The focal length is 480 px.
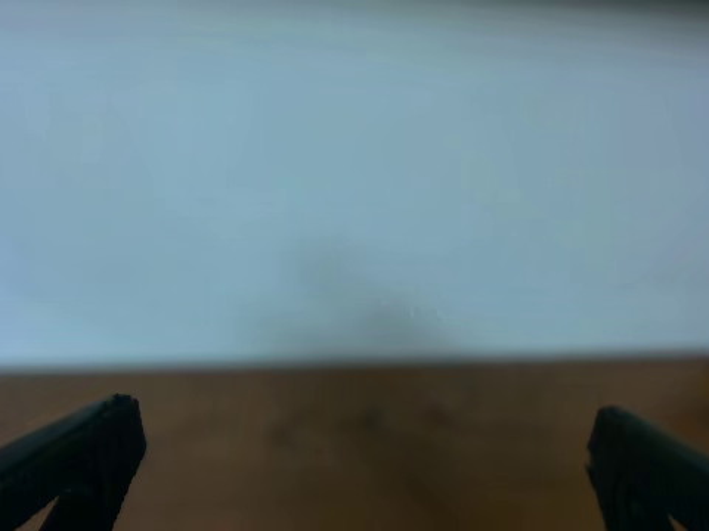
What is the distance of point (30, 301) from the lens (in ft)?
1.48

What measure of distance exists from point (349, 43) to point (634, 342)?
505 mm

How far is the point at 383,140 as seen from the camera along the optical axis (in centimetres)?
38.7

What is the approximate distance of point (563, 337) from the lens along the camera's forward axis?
570 mm

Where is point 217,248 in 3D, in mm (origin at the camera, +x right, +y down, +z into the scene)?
(-122, -15, 430)

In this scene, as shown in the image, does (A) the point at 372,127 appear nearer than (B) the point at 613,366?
Yes

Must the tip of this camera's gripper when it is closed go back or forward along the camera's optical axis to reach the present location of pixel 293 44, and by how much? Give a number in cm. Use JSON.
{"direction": "forward", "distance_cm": 24.1}

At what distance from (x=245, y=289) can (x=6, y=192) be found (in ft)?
0.68

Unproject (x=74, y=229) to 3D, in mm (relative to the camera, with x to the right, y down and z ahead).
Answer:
(-234, -30, 403)

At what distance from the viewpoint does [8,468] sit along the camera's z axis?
6.8cm

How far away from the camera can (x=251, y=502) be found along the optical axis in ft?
1.45

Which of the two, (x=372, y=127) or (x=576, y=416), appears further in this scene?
(x=576, y=416)

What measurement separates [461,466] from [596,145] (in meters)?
0.33

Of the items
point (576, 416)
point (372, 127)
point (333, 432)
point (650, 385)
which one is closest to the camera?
point (372, 127)

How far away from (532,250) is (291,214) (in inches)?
9.47

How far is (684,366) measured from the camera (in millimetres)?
608

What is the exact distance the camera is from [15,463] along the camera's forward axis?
0.07 m

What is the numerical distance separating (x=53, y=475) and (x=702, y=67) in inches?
19.26

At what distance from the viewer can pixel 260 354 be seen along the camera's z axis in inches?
21.01

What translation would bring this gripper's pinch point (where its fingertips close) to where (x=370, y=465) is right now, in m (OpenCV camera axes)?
(0.014, 0.165, 0.381)

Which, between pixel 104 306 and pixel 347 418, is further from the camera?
pixel 347 418

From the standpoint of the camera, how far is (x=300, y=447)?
1.597 feet

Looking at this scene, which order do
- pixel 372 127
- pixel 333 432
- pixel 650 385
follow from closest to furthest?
pixel 372 127 → pixel 333 432 → pixel 650 385

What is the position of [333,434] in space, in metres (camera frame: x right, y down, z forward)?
(-0.022, 0.177, 0.501)

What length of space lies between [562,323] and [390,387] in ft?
0.70

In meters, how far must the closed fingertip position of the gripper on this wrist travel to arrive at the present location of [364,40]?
0.31

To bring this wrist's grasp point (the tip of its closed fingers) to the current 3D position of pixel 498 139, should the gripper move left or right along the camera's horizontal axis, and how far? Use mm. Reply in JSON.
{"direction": "right", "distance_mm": 119}
